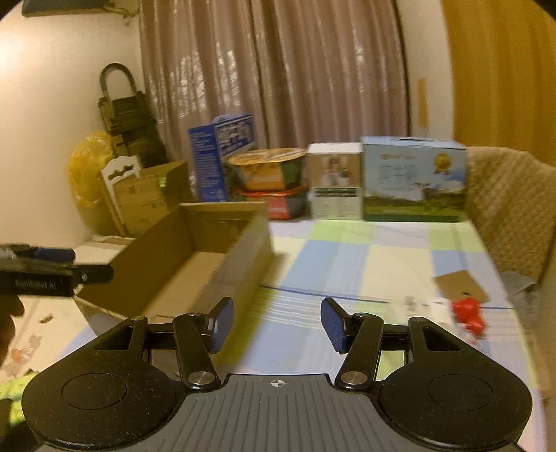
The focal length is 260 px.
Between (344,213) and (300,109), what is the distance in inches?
42.42

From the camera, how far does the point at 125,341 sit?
7.5cm

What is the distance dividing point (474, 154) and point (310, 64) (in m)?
1.179

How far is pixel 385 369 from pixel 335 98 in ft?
4.803

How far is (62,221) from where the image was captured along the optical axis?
4.133ft

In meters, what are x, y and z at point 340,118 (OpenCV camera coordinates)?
(0.371, -0.725, 1.391)

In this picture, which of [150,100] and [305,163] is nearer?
[305,163]

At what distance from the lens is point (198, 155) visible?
26.17 inches

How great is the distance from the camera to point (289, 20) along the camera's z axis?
1.151 meters

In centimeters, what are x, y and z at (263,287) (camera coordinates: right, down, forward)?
(-2.6, 8.7, 48.6)

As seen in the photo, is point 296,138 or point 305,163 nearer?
point 305,163

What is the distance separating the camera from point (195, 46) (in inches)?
53.85

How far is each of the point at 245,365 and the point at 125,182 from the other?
1315mm

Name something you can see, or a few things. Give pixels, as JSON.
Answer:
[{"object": "box", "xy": [209, 264]}]

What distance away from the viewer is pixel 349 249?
0.554 metres

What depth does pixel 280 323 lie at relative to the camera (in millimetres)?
403

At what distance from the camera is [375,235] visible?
0.583 m

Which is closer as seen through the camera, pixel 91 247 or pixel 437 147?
pixel 437 147
